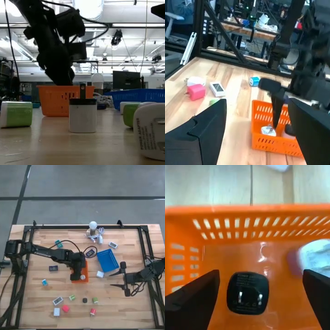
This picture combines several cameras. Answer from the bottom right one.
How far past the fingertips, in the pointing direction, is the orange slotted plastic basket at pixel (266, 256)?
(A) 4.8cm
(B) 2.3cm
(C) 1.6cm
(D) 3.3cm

(D)

